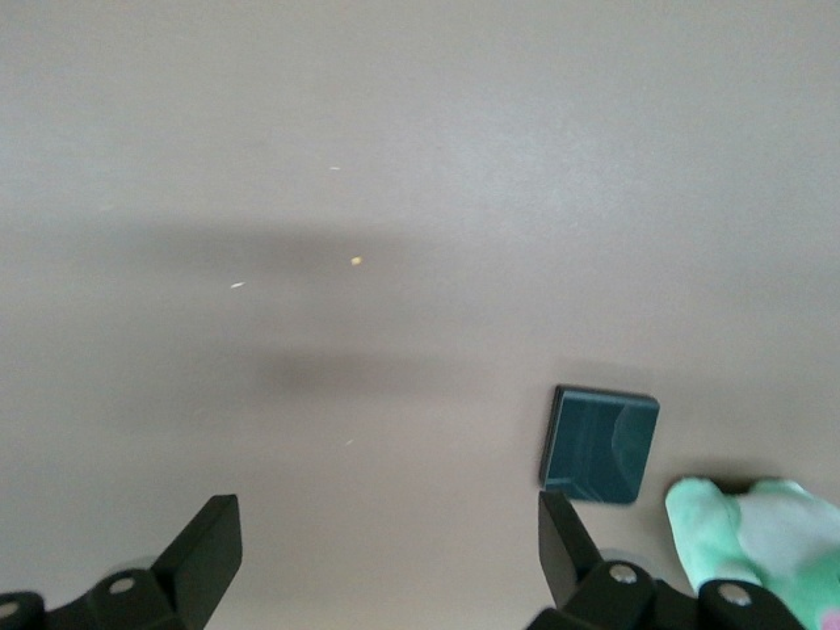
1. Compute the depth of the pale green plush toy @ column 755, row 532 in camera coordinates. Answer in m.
0.307 m
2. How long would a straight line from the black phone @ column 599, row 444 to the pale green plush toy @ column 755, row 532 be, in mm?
103 mm
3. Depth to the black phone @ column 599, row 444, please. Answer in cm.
36.5 cm
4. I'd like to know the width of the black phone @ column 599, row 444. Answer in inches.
2.9 in
